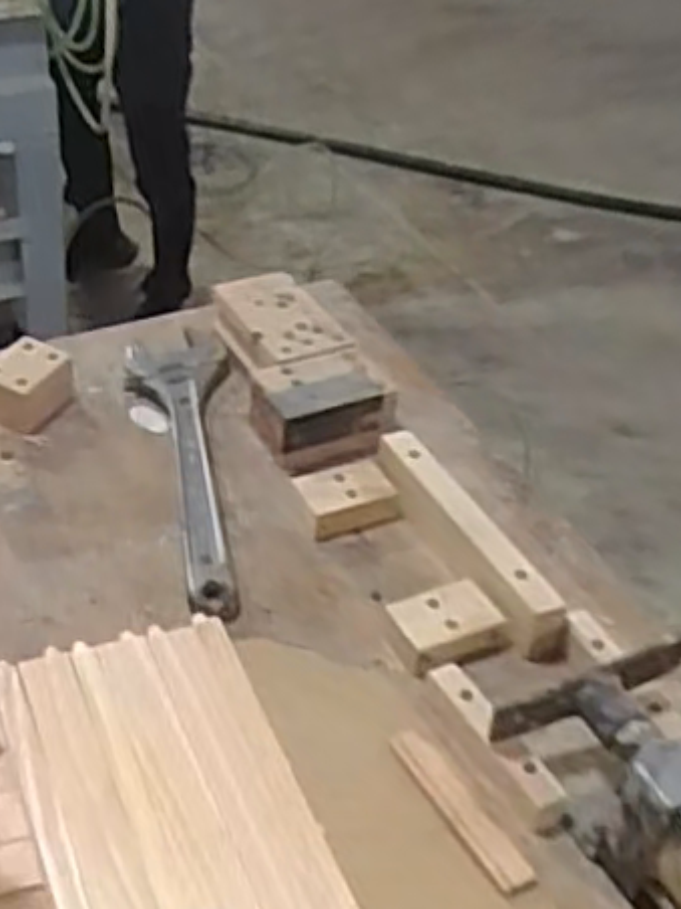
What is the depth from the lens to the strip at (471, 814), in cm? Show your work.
Edges: (401, 731), (523, 888)
Actual span parallel to the image plane ≈ 12.9 cm
Apparent span = √((523 − 401)² + (888 − 731)²) = 199 px
Focal length ≈ 1240 px
Depth = focal length × actual span ÷ apparent span = 1240 × 12.9 ÷ 199 = 80.4 cm
